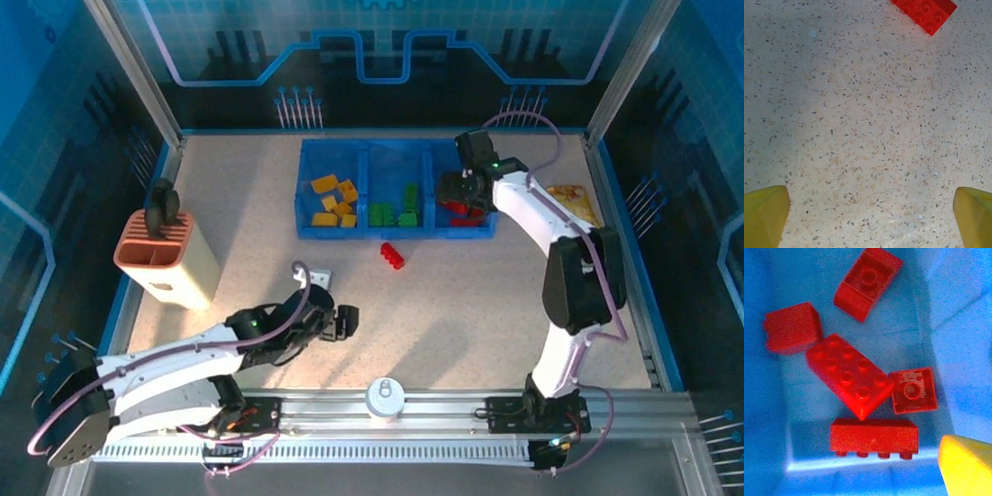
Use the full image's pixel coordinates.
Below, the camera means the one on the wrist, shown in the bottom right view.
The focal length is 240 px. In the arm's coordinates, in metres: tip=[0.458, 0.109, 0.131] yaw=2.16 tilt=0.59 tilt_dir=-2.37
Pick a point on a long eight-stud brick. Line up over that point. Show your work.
Long eight-stud brick: at (849, 374)
Going straight down, the gripper lands at: (852, 418)
Gap right in the image: about -0.001 m
Gap up in the image: about 0.033 m
Image right, in the arm's axes = (cos(yaw), sin(yaw)) = (cos(2.16), sin(2.16)) = (-0.556, 0.831)
Image up, in the arm's axes = (-sin(yaw), cos(yaw)) = (-0.831, -0.556)
Move = gap right * image right + gap up * image up = -0.001 * (-0.556, 0.831) + 0.033 * (-0.831, -0.556) = (-0.027, -0.019) m
Target = tip + move = (0.458, 0.109) + (-0.027, -0.019) = (0.431, 0.090) m
Distance to move = sqrt((-0.027)^2 + (-0.019)^2) = 0.033 m
Lined up before moving (within 0.02 m)? 0.033 >= 0.02, so no
